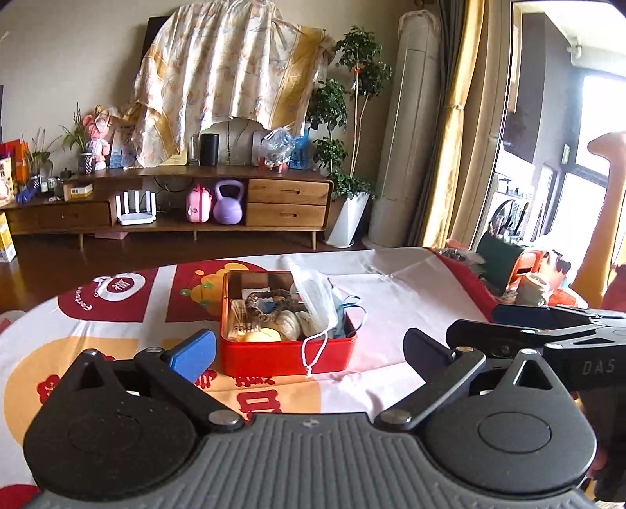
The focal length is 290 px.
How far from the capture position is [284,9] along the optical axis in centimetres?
139.6

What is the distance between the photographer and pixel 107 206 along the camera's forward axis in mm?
1379

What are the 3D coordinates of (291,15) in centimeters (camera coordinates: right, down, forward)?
(-12.0, -162.5, 143.2)

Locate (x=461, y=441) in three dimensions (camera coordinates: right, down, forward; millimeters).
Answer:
(31, 36, 45)

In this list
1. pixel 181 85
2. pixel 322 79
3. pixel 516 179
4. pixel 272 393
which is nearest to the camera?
pixel 272 393

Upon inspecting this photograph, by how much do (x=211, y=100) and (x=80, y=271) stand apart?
125.9 centimetres

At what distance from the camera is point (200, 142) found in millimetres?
1656

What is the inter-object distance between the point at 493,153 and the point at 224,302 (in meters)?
1.869

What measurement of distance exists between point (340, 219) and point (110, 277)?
1570 mm

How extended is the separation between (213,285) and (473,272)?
2.050 feet

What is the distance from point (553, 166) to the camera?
201.8 cm

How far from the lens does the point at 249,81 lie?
5.003 feet

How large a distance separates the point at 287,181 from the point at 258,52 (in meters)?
0.865

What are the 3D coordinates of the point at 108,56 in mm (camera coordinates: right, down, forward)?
(-1301, -1318, 1197)

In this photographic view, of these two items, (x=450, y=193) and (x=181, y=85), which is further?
(x=450, y=193)

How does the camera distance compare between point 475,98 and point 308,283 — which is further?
point 475,98

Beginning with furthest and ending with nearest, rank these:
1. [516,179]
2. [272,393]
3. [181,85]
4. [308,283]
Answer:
[516,179] > [181,85] > [308,283] > [272,393]

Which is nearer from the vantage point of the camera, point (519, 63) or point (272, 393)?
point (272, 393)

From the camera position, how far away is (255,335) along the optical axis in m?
0.364

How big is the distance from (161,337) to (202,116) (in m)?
1.526

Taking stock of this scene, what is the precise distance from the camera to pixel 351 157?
1.877 m

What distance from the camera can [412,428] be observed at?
0.179 feet

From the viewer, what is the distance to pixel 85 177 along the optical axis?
1.302 m
